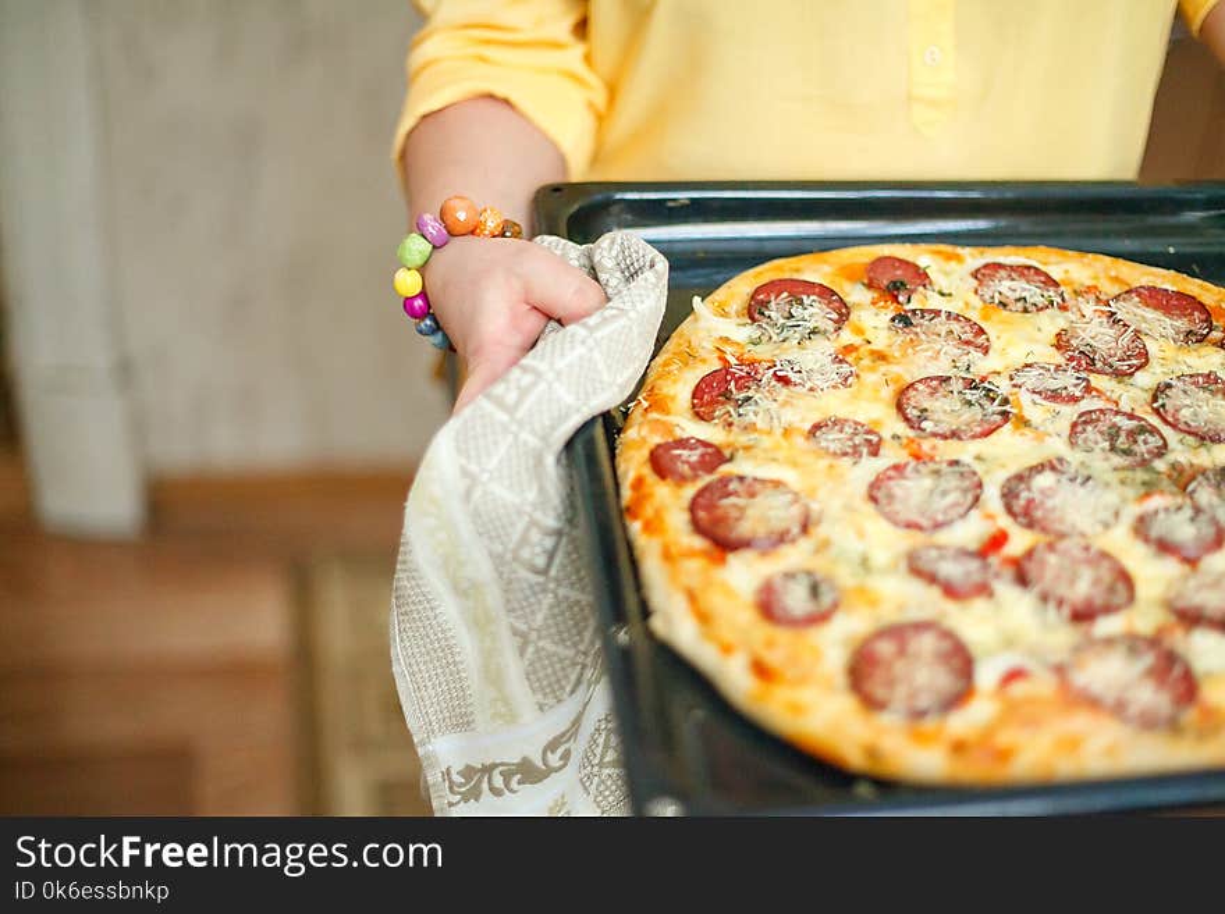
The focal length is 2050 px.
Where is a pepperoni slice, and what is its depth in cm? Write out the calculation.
Location: (1132, 679)
Edge pixels: (1068, 660), (1195, 699)
Size in pixels = sqrt((1195 - 1068)^2 + (699 - 660)^2) = 133 px
Actual size ≈ 5.5 cm
Depth = focal length * actual size / size in pixels = 2050 * 5.5 / 133 = 84.8 cm
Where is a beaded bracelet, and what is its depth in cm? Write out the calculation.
Location: (435, 238)
Edge pixels: (405, 313), (475, 203)
Size in pixels = sqrt((475 - 405)^2 + (313 - 203)^2) = 130 px
Actual size ≈ 6.7 cm
Depth = focal length * actual size / size in pixels = 2050 * 6.7 / 130 = 105.7 cm
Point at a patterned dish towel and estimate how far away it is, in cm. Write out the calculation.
Location: (521, 571)
Edge pixels: (475, 813), (575, 245)
Size in pixels = sqrt((575 - 475)^2 + (813 - 245)^2) = 577 px
Actual size ≈ 26.7 cm
Depth = focal length * actual size / size in pixels = 2050 * 26.7 / 577 = 94.9 cm
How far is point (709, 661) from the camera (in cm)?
86.8
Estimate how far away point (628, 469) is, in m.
0.959
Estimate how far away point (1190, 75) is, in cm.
121.9
